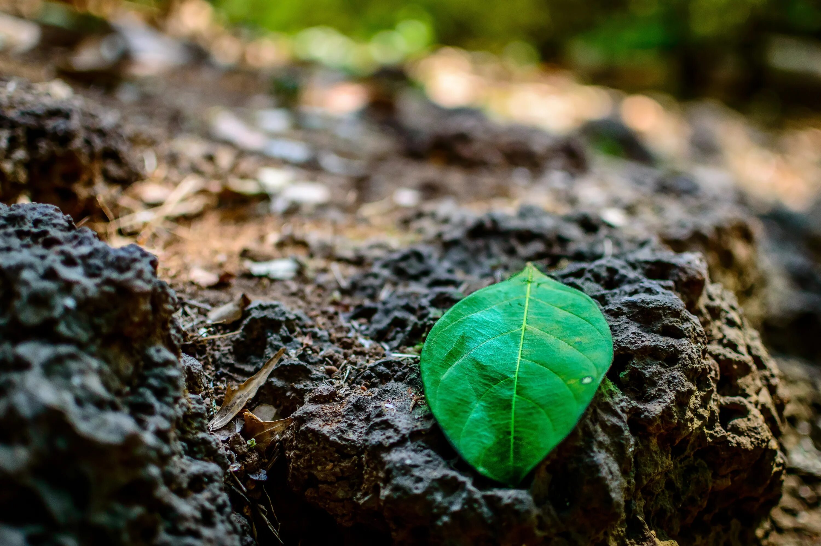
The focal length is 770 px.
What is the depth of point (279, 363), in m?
0.275
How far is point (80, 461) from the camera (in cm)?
18.9
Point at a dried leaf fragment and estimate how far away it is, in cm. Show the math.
Location: (243, 393)
Edge pixels: (208, 429), (284, 347)
Size in the image = sqrt((284 - 208)**2 + (429 - 347)**2) = 112 px
True size ~ 3.8 cm
Distance = focal length * true size / size in the image = 770 * 3.8 / 112 = 26.1 cm
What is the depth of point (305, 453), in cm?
24.1
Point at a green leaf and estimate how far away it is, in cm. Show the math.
Location: (514, 370)
Edge pixels: (465, 459), (565, 286)
Size in the image = sqrt((565 - 465)**2 + (459 - 286)**2) = 200 px
True size ~ 6.1 cm
Distance = focal length * true size / size in the image = 770 * 6.1 / 200 = 23.5 cm
